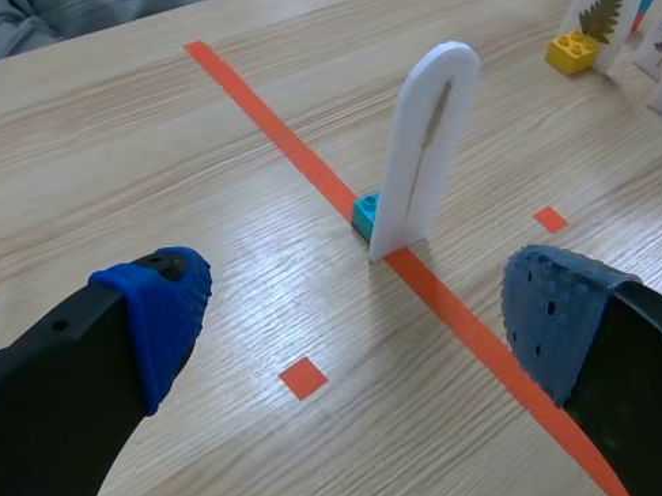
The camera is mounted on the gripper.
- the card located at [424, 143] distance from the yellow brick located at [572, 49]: 0.297 m
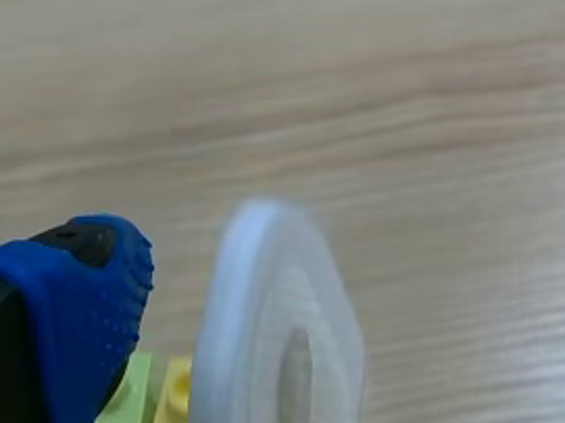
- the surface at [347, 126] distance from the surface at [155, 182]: 0.054 m
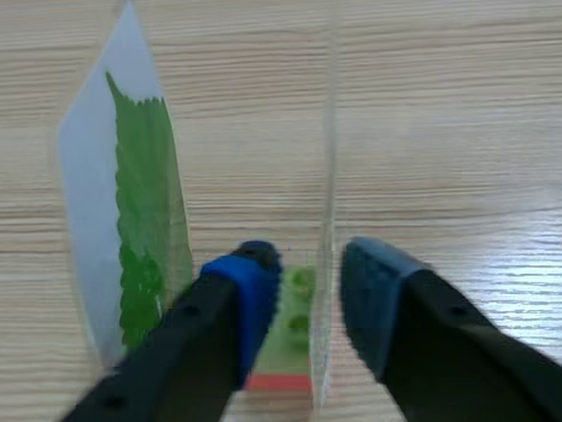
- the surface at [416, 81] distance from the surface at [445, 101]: 0.022 m
